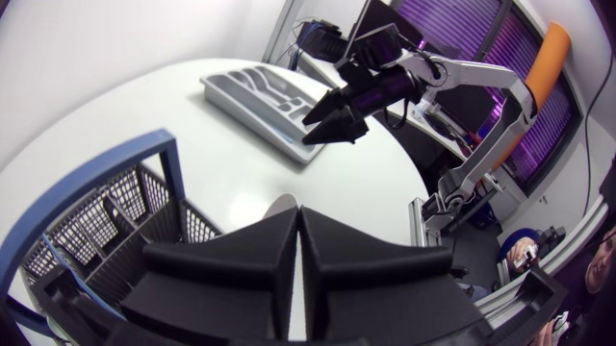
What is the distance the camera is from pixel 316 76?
1.240 m

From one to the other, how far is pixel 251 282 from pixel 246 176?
385 millimetres

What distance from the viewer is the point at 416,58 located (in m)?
0.266

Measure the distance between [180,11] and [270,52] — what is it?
46.1cm

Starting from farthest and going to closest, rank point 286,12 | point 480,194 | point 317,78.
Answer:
point 480,194
point 317,78
point 286,12

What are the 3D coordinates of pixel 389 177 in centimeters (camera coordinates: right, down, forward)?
(27.0, 6.1, 61.1)

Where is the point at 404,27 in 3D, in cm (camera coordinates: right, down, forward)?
(69.4, -85.1, 112.6)

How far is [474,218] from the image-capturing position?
189.5cm

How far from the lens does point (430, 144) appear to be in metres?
1.936

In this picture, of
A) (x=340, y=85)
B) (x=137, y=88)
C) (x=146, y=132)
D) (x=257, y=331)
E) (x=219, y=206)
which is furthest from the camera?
(x=340, y=85)

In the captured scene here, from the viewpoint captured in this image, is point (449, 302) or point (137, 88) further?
point (137, 88)

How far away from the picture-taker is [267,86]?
67.2 centimetres

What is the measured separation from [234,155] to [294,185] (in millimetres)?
138

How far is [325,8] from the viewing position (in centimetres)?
178.6

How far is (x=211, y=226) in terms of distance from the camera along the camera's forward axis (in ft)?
0.642

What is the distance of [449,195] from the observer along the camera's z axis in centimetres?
40.5

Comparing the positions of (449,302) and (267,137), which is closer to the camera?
(449,302)

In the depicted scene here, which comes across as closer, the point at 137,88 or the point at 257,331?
the point at 257,331

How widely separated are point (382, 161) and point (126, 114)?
73.2cm

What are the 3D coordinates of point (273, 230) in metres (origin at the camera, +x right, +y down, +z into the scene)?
(-0.008, 0.024, 0.068)

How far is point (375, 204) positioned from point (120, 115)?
0.647 meters

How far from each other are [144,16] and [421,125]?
1475mm

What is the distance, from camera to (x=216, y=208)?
0.335 meters
